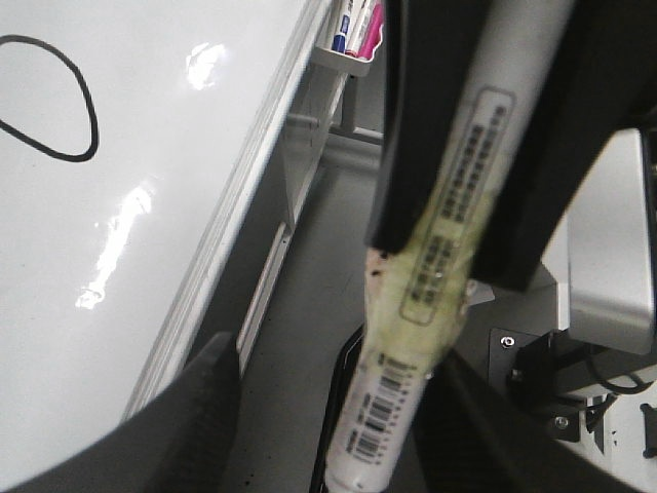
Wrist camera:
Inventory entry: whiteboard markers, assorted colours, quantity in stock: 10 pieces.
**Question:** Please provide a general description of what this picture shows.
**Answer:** The picture shows a pale cylindrical object, apparently a marker, held in a black gripper beside a glossy white board bearing a dark curved line, with several more markers in a holder in the background.

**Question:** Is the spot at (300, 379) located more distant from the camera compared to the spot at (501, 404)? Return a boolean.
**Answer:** True

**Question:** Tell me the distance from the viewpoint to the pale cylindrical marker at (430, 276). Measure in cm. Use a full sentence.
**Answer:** From the lens, the pale cylindrical marker at (430, 276) is about 8.7 cm away.

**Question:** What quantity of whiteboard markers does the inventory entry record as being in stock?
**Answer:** The inventory entry records 10 pieces in stock.

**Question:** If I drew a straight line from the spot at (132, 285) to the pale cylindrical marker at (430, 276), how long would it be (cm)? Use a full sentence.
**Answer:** The 3D distance between the spot at (132, 285) and the pale cylindrical marker at (430, 276) comes to 21.5 cm.

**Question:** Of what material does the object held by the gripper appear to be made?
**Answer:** The held object appears to be made of plastic.

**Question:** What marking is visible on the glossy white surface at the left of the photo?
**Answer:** A dark, curved line resembling part of a loop is visible on the surface.

